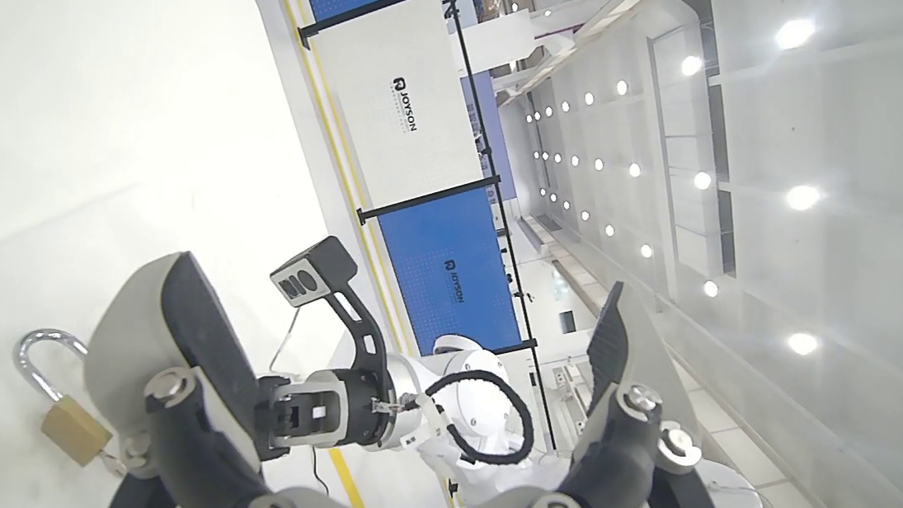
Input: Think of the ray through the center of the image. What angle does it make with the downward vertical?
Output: 86 deg
